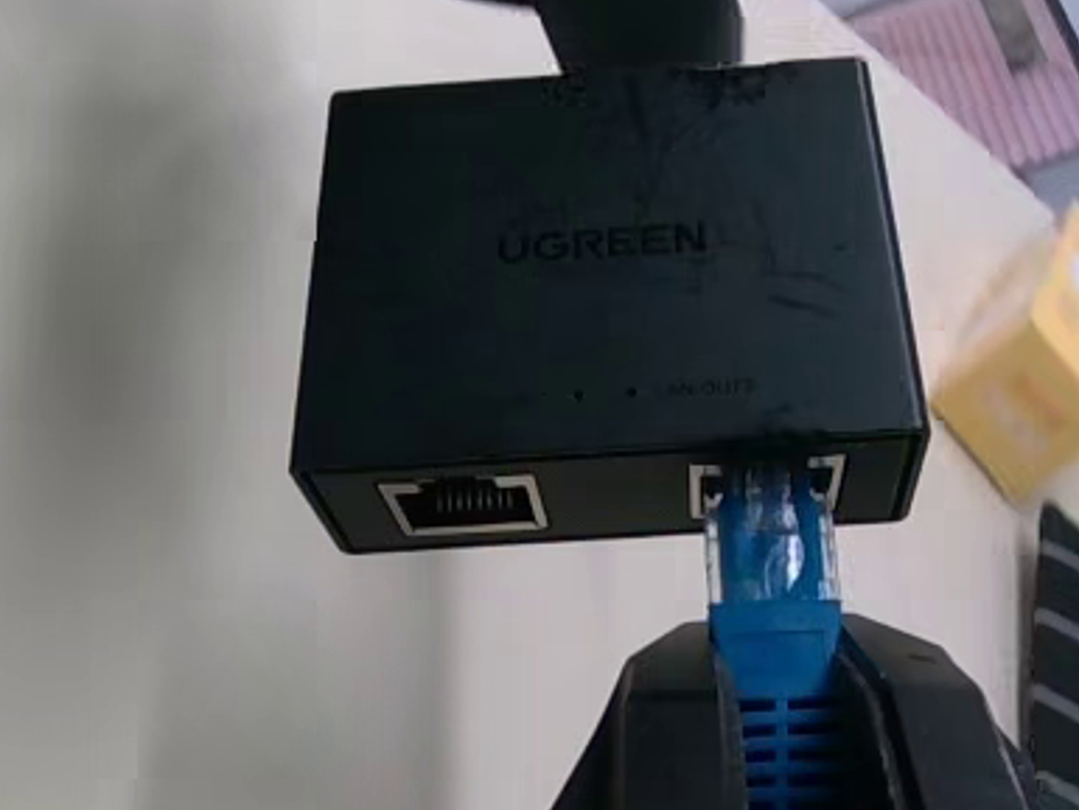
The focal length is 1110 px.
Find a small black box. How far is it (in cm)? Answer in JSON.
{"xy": [603, 287], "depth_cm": 11.2}
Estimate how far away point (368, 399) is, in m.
0.109
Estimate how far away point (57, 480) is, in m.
0.203
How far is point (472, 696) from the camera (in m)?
0.241
